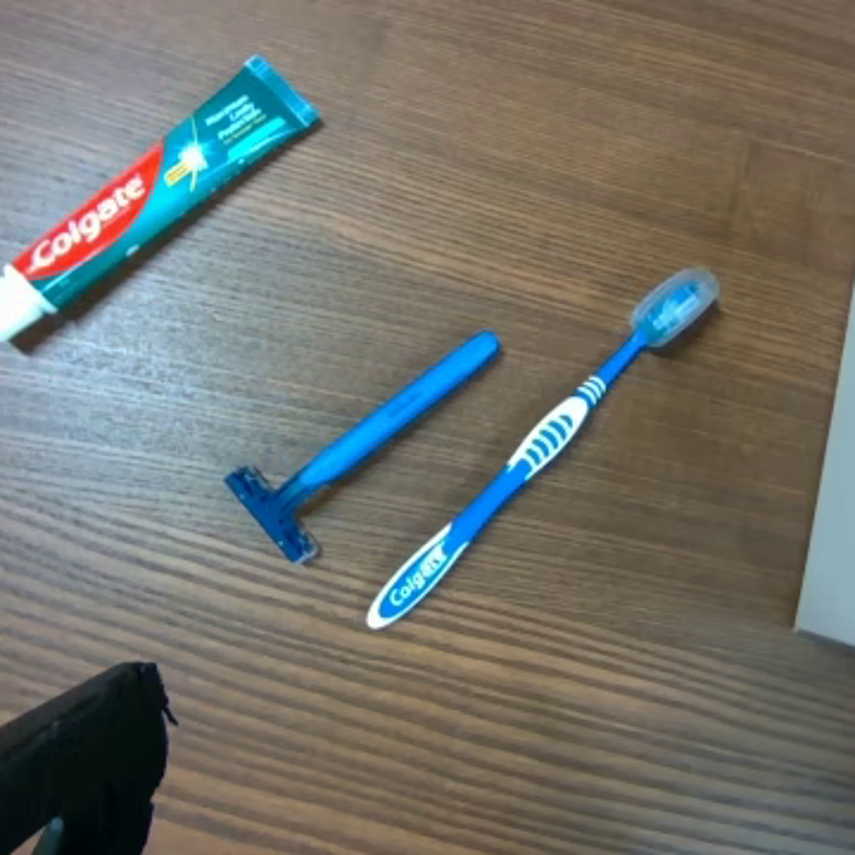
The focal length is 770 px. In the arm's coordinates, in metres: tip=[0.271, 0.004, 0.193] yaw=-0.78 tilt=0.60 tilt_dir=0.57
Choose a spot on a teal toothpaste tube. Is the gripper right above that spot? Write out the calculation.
Teal toothpaste tube: at (257, 115)
Where the gripper would land: (456, 586)
Offset right in the image ≈ -0.082 m
Offset up in the image ≈ 0.179 m
Image right, in the arm's axes = (cos(yaw), sin(yaw)) = (cos(-0.78), sin(-0.78)) = (0.711, -0.703)
Image up, in the arm's axes = (-sin(yaw), cos(yaw)) = (0.703, 0.711)
Move = offset right * image right + offset up * image up = -0.082 * (0.711, -0.703) + 0.179 * (0.703, 0.711) = (0.068, 0.185) m
New position = tip + move = (0.271, 0.004) + (0.068, 0.185) = (0.339, 0.189) m
Distance to move = sqrt(0.068^2 + 0.185^2) = 0.197 m
Lined up (within 0.02 m)? 0.197 >= 0.02, so no
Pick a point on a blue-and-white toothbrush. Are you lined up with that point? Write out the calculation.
Blue-and-white toothbrush: at (685, 295)
Where the gripper would land: (456, 586)
Offset right in the image ≈ 0.085 m
Offset up in the image ≈ 0.114 m
Image right, in the arm's axes = (cos(yaw), sin(yaw)) = (cos(-0.78), sin(-0.78)) = (0.711, -0.703)
Image up, in the arm's axes = (-sin(yaw), cos(yaw)) = (0.703, 0.711)
Move = offset right * image right + offset up * image up = 0.085 * (0.711, -0.703) + 0.114 * (0.703, 0.711) = (0.141, 0.021) m
New position = tip + move = (0.271, 0.004) + (0.141, 0.021) = (0.412, 0.025) m
Distance to move = sqrt(0.141^2 + 0.021^2) = 0.143 m
Lined up (within 0.02 m)? 0.143 >= 0.02, so no
